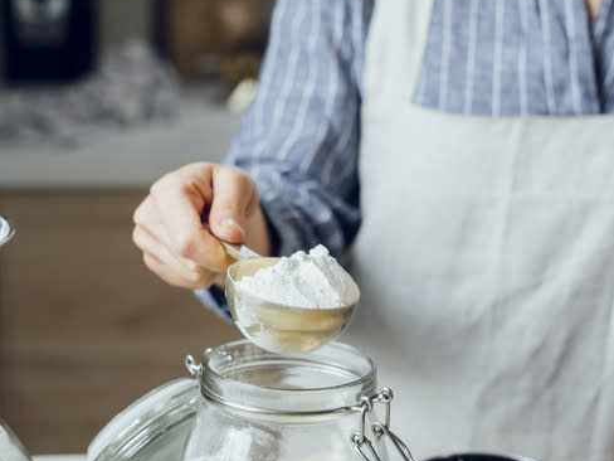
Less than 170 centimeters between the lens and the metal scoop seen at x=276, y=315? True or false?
True
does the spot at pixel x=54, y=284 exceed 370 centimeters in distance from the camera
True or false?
False
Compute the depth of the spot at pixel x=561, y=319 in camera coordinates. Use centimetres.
126 centimeters
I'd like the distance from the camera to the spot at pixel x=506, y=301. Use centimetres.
128 centimeters
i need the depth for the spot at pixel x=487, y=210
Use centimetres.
127 centimeters
